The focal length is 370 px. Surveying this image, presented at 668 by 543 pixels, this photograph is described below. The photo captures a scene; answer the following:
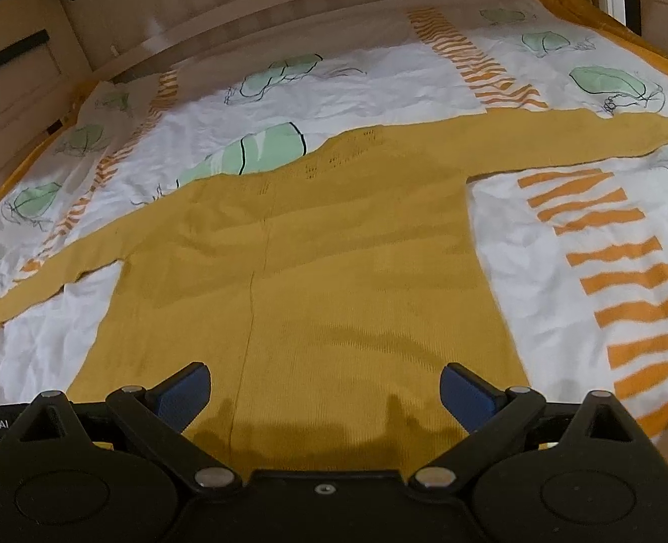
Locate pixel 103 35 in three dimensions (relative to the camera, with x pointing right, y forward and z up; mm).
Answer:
(-891, 1038, 931)

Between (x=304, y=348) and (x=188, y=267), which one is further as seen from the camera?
(x=188, y=267)

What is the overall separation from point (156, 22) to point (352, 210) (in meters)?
1.274

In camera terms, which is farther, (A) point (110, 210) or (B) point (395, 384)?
(A) point (110, 210)

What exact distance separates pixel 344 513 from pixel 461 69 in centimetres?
66.5

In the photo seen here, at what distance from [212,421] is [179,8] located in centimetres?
137.0

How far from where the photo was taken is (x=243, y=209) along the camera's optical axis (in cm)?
42.6

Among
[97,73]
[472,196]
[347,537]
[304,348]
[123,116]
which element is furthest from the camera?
[97,73]

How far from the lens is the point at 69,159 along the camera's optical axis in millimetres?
786

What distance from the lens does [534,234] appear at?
0.275 metres

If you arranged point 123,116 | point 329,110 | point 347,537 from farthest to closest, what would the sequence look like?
point 123,116 → point 329,110 → point 347,537

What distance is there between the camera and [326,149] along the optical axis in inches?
18.23

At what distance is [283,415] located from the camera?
0.719 ft

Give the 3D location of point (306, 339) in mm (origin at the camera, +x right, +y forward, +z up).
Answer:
(-19, 259, -47)

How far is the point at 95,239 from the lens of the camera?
0.496 meters

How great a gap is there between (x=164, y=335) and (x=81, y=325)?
15.6cm

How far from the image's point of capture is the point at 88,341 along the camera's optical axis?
0.338 m

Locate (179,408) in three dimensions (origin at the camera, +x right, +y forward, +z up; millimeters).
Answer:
(-48, 103, -42)

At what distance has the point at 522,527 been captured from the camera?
0.131 ft

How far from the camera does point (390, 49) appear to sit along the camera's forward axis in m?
0.758

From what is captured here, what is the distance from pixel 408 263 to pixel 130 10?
1.439m

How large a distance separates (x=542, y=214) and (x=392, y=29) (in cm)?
81.8

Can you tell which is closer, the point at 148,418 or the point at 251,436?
the point at 148,418
